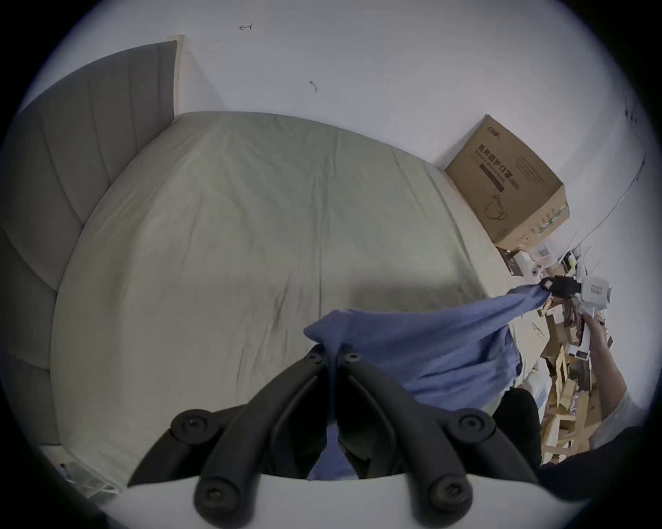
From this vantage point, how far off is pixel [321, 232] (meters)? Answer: Roughly 0.380 m.
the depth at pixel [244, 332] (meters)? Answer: Roughly 0.243 m.
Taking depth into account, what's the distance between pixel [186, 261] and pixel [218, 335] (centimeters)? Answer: Roughly 13.2 cm.
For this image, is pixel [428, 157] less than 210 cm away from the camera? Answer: Yes.
